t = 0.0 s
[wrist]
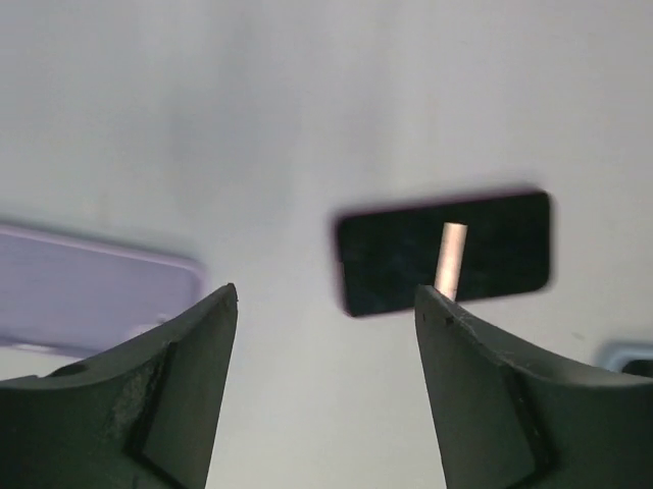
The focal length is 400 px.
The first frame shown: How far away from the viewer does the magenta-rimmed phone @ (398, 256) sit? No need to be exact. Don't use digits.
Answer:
Twenty-six centimetres
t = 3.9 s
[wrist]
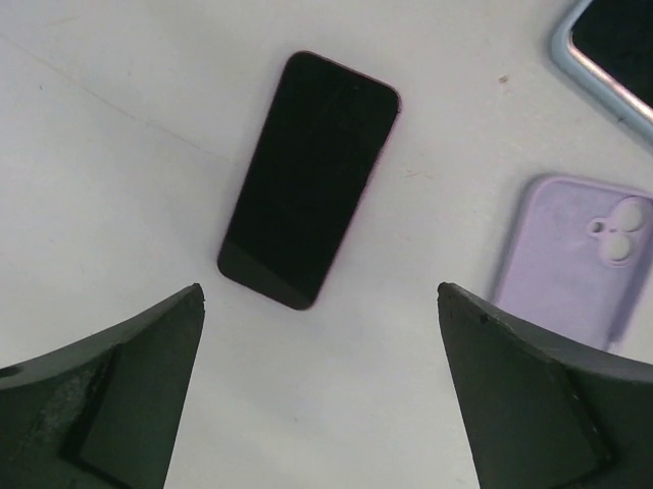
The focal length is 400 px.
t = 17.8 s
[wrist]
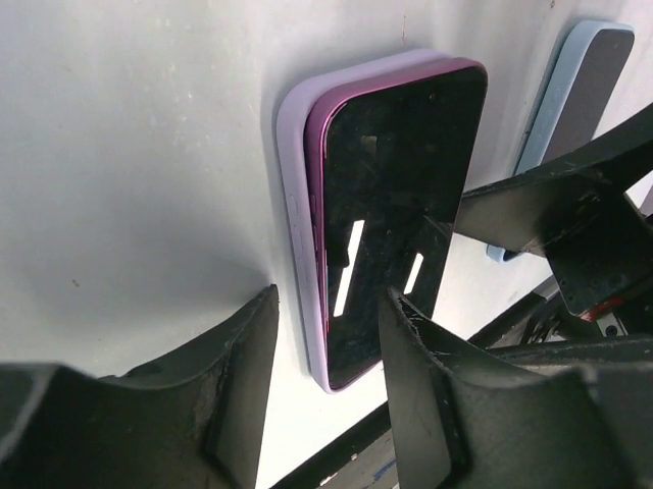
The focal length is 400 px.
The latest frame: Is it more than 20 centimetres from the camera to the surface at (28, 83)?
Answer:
Nope
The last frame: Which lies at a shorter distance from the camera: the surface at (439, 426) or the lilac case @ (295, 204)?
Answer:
The surface at (439, 426)
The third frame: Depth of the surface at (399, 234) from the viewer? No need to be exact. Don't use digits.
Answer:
Fifteen centimetres
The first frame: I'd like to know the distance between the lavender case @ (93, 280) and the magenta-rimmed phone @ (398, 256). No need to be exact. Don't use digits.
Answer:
Nineteen centimetres
